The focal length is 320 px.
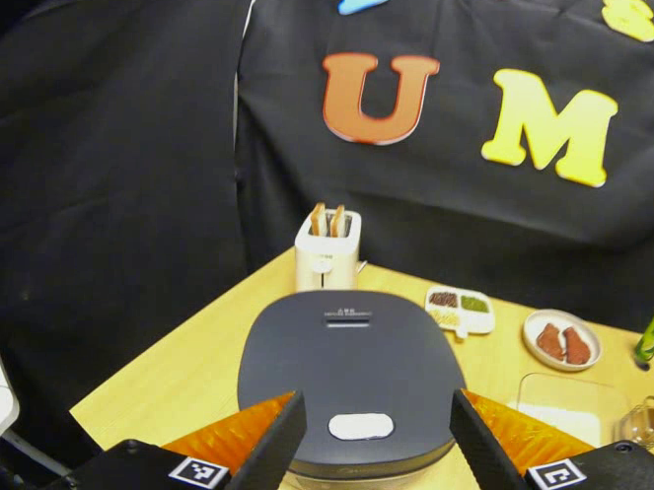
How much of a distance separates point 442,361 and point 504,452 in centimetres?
18.9

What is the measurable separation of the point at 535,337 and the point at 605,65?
771 millimetres

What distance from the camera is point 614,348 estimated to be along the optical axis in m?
0.426

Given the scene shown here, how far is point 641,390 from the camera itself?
0.975 feet

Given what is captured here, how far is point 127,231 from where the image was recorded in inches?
29.57

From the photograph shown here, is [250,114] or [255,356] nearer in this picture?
[255,356]

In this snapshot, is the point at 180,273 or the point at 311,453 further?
the point at 180,273

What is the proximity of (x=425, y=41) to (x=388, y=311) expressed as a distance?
2.440 ft

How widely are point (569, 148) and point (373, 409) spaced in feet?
2.502

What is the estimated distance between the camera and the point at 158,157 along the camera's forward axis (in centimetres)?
74.8

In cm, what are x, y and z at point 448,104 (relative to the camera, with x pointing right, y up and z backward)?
(27.4, 39.8, -65.5)

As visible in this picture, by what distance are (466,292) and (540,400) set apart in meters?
0.352

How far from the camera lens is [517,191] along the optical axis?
65.7 centimetres

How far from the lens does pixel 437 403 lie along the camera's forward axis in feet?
0.669

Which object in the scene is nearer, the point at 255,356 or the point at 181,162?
the point at 255,356

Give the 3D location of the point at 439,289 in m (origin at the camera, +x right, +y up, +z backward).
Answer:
(0.252, -0.114, -0.670)

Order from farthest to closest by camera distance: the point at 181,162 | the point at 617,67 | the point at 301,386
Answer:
the point at 181,162 → the point at 617,67 → the point at 301,386

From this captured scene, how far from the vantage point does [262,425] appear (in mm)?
106

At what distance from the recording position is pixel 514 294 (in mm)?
751

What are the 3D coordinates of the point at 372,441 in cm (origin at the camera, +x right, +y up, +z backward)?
(2.4, -15.2, -17.5)

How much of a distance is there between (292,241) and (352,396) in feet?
2.673

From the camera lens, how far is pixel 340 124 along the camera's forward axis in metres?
0.788

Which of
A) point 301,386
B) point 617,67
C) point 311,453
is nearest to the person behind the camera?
point 311,453
